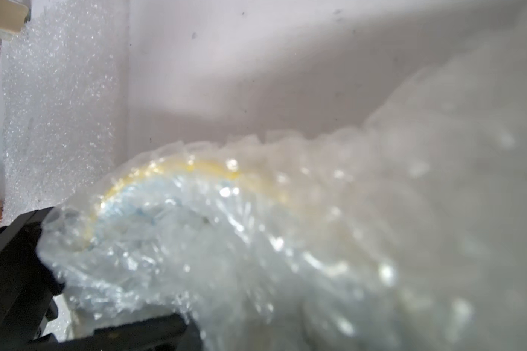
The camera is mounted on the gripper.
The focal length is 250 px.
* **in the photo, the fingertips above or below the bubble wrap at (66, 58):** below
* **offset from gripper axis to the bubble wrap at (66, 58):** 188 mm to the left, then 62 mm up
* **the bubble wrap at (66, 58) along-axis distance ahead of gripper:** 216 mm
